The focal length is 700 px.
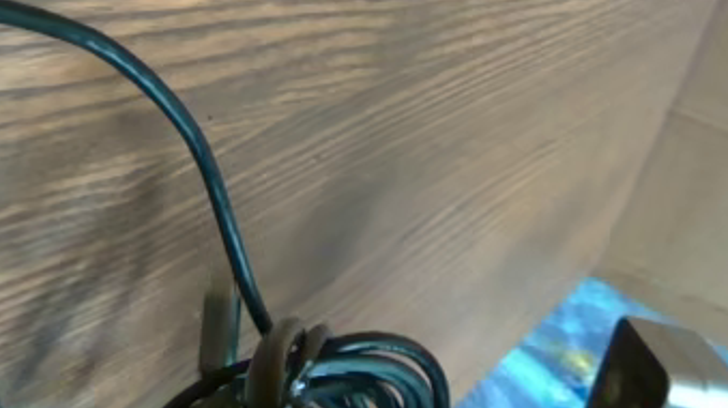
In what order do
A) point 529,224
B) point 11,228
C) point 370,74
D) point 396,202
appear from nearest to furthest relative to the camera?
point 11,228 → point 370,74 → point 396,202 → point 529,224

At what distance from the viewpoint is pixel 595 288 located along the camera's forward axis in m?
0.862

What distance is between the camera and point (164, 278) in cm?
21.8

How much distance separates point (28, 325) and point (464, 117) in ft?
0.749

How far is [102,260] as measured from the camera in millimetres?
191

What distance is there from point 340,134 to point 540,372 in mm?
751

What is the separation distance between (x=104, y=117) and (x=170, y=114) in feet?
0.067

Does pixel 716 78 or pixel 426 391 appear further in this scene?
pixel 716 78

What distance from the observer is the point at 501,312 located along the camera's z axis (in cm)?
58.4

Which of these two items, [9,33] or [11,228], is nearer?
[9,33]

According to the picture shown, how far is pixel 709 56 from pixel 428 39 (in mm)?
513

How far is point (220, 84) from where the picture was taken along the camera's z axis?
19.7 centimetres

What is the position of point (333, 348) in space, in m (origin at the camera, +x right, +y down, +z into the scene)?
(-0.008, 0.037, 0.178)

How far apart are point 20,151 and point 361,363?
9.9 centimetres

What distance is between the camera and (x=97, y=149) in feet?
0.562

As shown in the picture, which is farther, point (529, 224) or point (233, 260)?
point (529, 224)

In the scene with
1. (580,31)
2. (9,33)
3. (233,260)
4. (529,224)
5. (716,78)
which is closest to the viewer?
(9,33)

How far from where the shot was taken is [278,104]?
0.223 metres

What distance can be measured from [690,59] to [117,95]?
649mm

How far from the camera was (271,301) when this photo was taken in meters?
0.280

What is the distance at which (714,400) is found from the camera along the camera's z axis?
19.5 centimetres

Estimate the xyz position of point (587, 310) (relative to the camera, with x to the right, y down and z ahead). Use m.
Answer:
(0.264, 0.127, 0.886)

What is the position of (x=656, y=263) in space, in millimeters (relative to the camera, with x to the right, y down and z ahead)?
(307, 62, 792)
